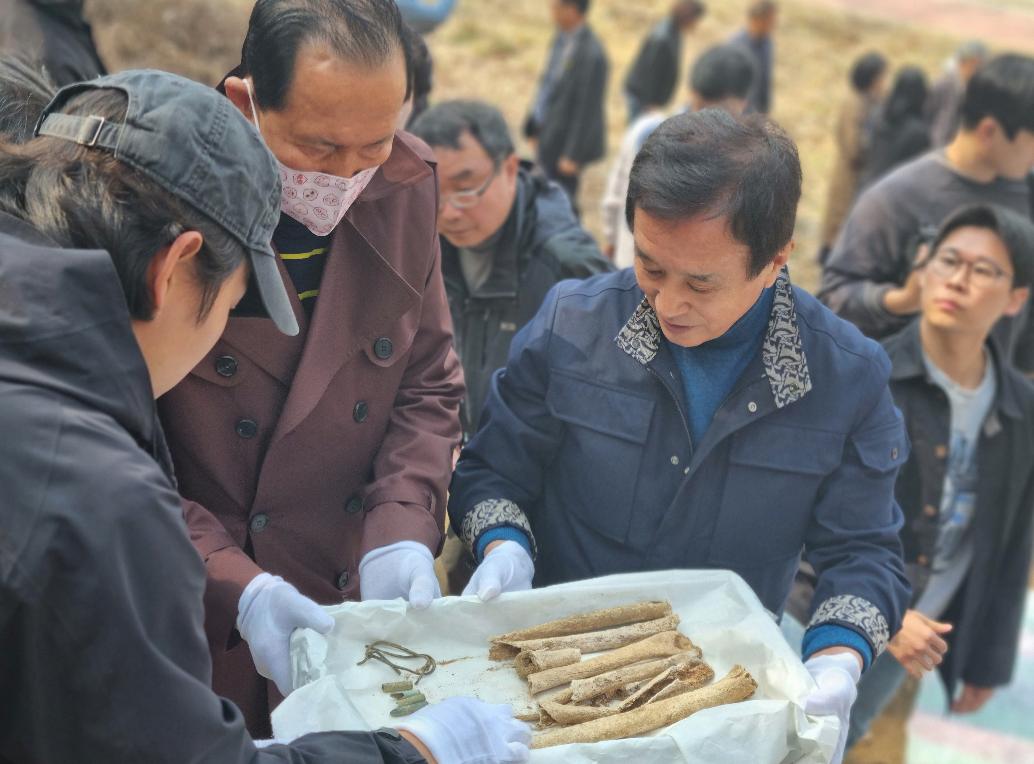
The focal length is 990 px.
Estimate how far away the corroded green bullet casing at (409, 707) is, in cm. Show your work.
Edges: (391, 710), (427, 703)
Physical span ≈ 6.3 cm
Span in pixels = sqrt((427 - 391)^2 + (710 - 703)^2) = 37 px
Depth = focal length * physical span / span in pixels = 990 * 6.3 / 37 = 168.6 cm
